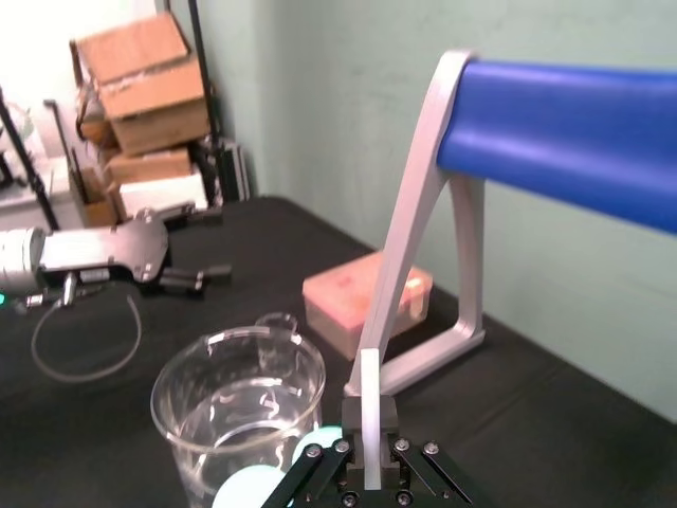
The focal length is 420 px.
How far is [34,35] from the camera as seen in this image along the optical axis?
6.371ft

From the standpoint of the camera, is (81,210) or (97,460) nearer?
(97,460)

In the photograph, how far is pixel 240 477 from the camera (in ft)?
0.58

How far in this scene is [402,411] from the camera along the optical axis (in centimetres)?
35.7

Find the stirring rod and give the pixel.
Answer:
(369, 383)

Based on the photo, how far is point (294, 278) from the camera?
55.4 cm

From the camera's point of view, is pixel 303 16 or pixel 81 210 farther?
pixel 81 210

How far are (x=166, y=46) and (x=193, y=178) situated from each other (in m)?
0.49

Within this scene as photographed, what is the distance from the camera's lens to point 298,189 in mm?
1391

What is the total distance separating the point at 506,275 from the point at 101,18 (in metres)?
2.31

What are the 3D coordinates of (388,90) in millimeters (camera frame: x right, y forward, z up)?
(98, 886, 363)

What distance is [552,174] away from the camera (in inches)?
8.90

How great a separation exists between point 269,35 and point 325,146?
1.319 ft

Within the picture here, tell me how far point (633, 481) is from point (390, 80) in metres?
0.79

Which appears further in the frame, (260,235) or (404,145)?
(404,145)

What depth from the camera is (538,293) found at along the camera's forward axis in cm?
72.6

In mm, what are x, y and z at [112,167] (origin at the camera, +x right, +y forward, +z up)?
(-875, 1573, 354)

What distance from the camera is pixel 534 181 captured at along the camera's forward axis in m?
0.23
